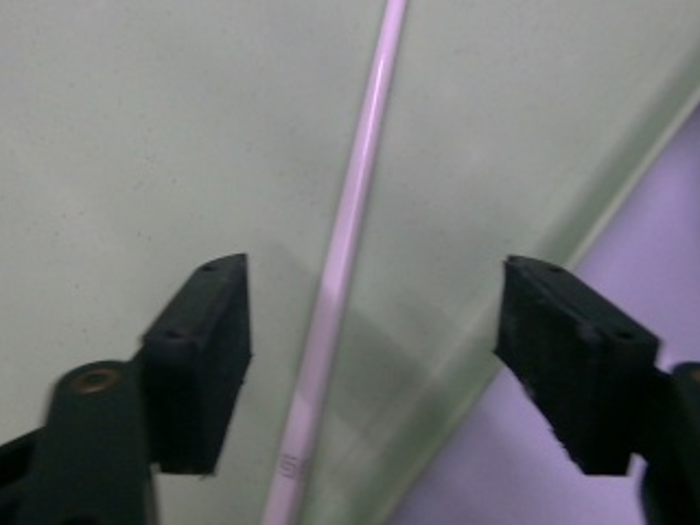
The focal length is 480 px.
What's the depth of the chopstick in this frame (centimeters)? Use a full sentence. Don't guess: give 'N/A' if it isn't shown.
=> Judging by eye, the chopstick is 12.7 centimeters from the camera.
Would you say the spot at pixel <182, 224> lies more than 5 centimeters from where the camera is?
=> Yes.
